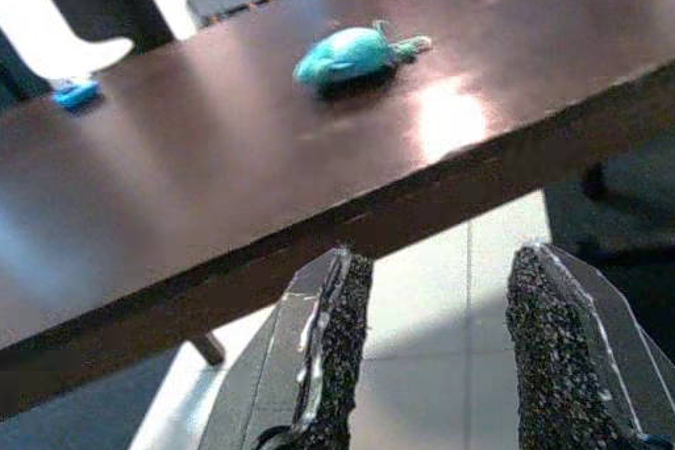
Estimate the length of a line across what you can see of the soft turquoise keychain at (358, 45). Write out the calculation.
Actual size ≈ 4.6 cm
Edge pixels: (354, 27), (366, 74)
Size in the image = √((366 - 354)² + (74 - 27)²) = 49 px
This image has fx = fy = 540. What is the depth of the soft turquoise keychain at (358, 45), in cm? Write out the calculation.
Distance from the camera = focal length · actual size / size in the image = 540 · 4.6 / 49 = 50.7 cm
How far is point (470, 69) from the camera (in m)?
0.426
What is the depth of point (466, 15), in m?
0.524
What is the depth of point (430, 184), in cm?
34.5
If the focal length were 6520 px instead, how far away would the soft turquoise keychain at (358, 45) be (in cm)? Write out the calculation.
Distance from the camera = focal length · actual size / size in the image = 6520 · 4.6 / 49 = 612.1 cm
